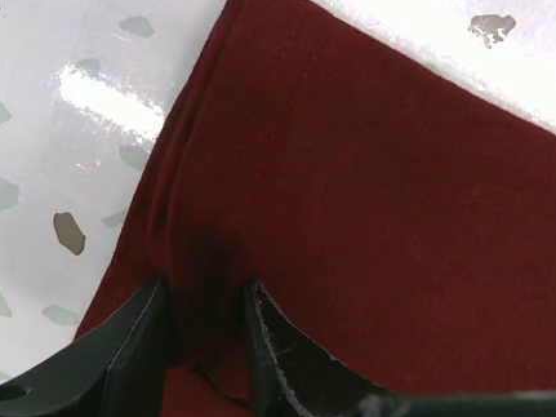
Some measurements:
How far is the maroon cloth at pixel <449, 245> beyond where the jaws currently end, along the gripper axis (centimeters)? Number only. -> 0.5
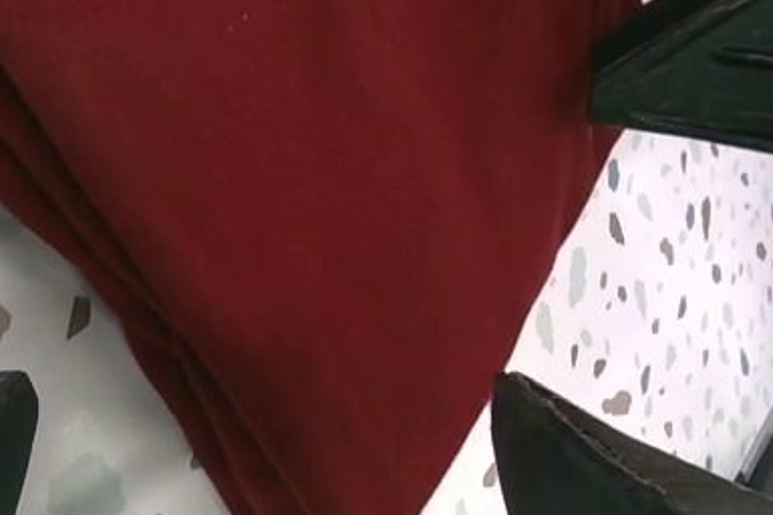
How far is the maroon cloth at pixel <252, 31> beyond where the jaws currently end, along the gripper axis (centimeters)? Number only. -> 7.5
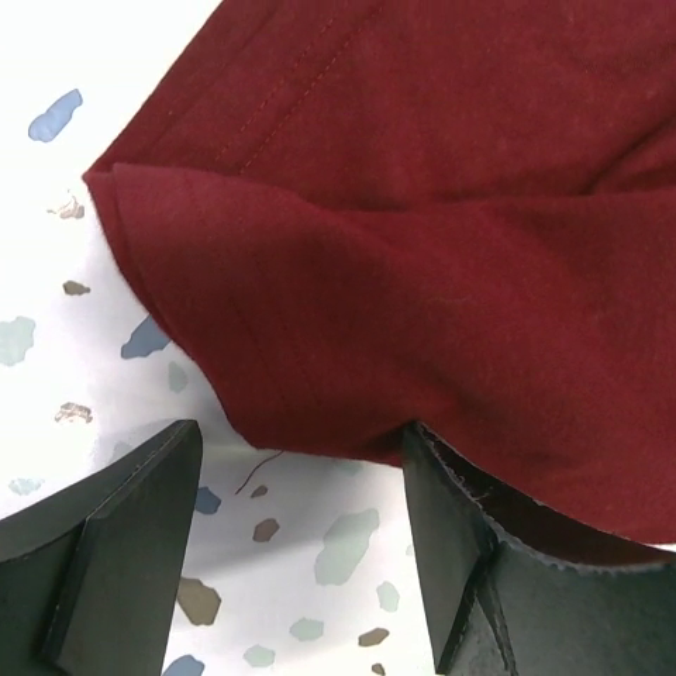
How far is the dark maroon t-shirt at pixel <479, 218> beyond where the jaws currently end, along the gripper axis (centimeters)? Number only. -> 3.9
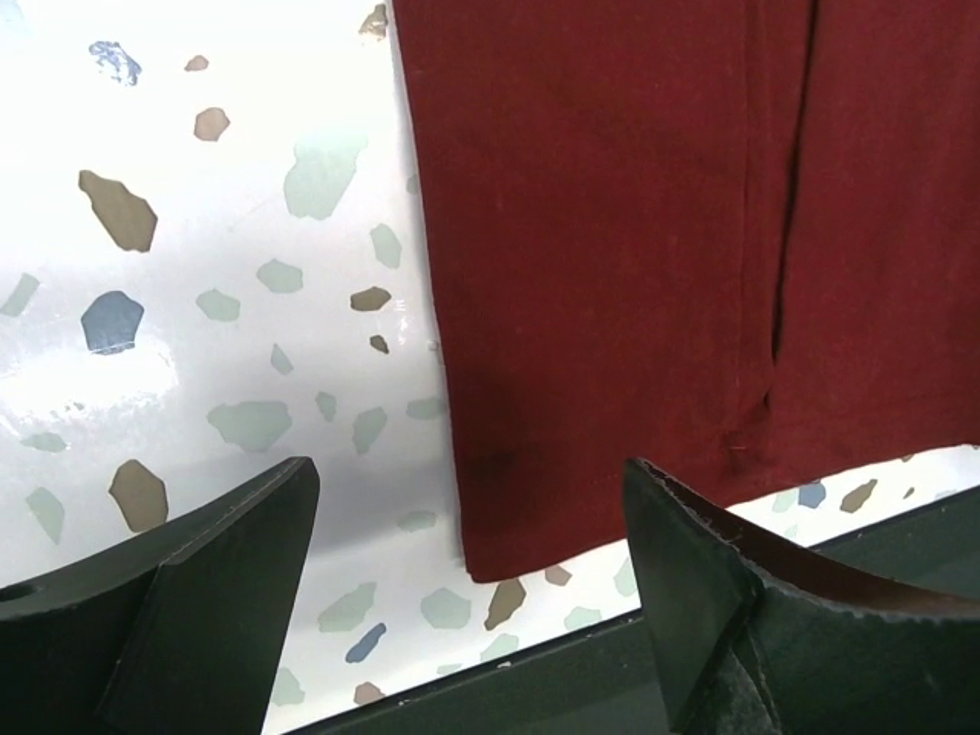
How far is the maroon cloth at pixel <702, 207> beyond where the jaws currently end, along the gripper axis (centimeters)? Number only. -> 7.3
